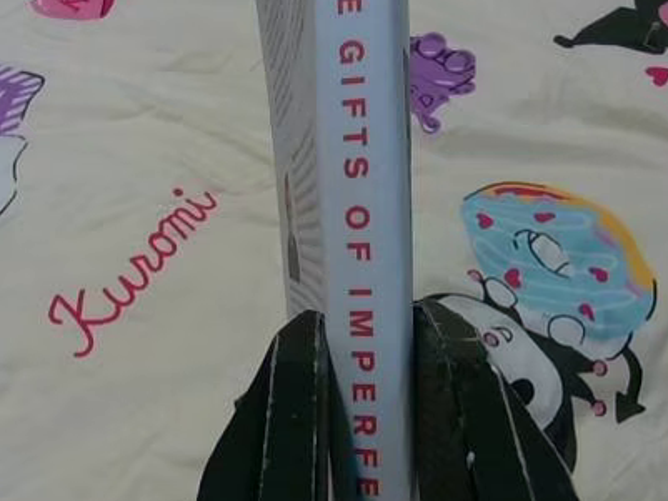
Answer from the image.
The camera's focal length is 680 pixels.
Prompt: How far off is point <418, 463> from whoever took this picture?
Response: Its depth is about 89 mm.

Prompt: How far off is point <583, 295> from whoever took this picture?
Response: Its depth is about 456 mm.

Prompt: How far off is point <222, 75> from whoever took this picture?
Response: Its depth is about 547 mm.

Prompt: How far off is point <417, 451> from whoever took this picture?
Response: Its depth is about 94 mm.

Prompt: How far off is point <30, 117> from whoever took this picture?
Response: Its depth is about 510 mm.

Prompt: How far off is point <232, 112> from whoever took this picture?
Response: Its depth is about 527 mm.

